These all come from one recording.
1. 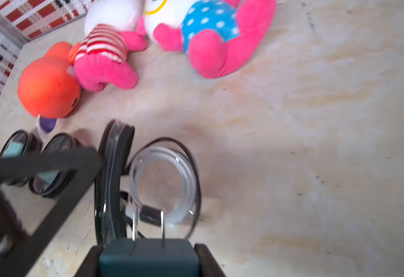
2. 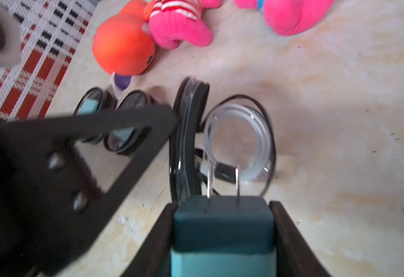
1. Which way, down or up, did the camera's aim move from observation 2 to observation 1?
up
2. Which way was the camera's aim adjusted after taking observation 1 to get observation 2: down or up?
down
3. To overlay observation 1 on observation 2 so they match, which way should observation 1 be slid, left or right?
right
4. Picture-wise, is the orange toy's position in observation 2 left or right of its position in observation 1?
right
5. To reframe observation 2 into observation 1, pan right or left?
right
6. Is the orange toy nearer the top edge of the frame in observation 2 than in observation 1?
yes
